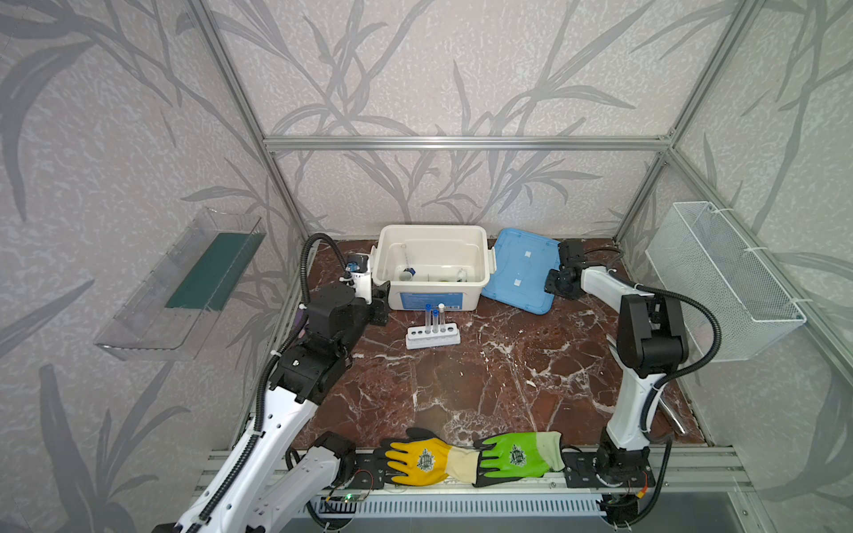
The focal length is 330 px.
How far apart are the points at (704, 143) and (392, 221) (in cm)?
98.3
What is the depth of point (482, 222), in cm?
124.1
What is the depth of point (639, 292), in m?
0.59
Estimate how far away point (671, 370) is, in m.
0.56
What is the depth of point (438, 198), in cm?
116.2
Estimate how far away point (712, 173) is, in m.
0.85
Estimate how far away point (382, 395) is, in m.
0.88
